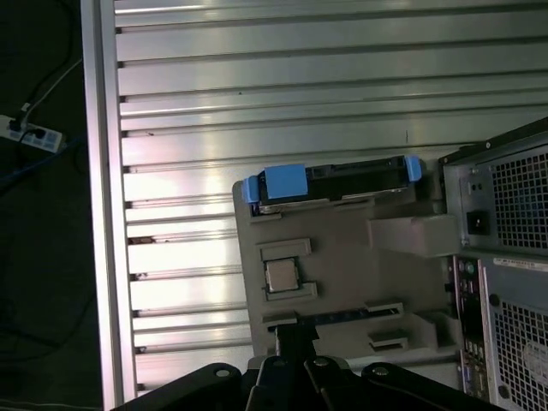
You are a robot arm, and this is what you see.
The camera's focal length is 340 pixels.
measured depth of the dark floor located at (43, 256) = 46.2 in
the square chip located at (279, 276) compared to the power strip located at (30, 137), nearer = The square chip
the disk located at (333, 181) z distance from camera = 8.8 in
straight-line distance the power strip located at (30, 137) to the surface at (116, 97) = 41.6 in
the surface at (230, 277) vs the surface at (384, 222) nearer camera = The surface at (384, 222)
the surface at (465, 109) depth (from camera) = 15.4 in
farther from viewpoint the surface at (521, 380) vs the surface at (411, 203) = The surface at (411, 203)
